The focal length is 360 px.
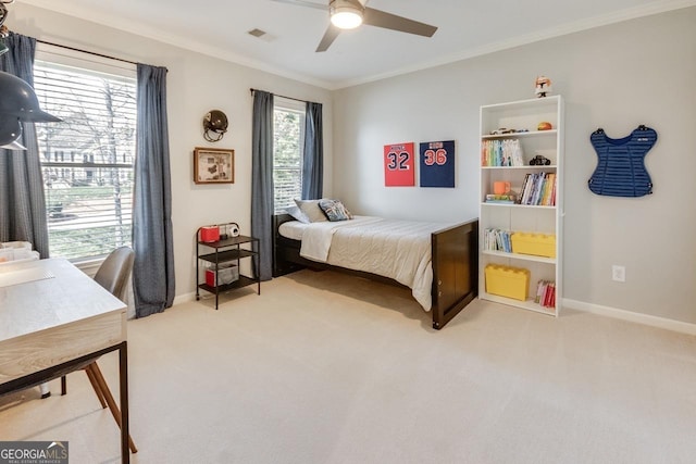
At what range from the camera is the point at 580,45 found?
3131 mm

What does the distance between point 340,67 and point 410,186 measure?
5.34 ft

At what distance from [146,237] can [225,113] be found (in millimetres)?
1519

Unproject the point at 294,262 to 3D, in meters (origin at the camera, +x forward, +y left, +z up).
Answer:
(4.31, 0.64, -0.36)

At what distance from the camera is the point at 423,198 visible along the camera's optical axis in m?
4.31

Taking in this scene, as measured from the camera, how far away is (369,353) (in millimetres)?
2559

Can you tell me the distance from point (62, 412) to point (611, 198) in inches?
163

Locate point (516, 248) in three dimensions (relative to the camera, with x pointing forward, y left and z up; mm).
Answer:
(3420, -1587, -154)

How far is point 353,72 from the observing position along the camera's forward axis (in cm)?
445

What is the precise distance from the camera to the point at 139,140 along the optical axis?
3154 mm

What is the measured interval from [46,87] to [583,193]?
4464 millimetres

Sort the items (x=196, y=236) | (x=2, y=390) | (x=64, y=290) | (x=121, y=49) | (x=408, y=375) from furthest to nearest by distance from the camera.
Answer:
1. (x=196, y=236)
2. (x=121, y=49)
3. (x=408, y=375)
4. (x=64, y=290)
5. (x=2, y=390)

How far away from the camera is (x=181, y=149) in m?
3.50

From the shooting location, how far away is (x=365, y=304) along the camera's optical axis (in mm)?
3555

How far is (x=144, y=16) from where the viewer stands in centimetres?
296

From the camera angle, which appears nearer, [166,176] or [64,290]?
[64,290]

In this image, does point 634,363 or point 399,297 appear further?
point 399,297

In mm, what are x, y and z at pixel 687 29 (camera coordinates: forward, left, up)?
(2717, -2551, 1518)

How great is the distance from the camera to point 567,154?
10.7 feet

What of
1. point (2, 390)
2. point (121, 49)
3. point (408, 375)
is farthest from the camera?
point (121, 49)

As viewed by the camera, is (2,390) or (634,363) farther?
(634,363)

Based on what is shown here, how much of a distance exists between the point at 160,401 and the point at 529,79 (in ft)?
12.8

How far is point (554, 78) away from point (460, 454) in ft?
10.5
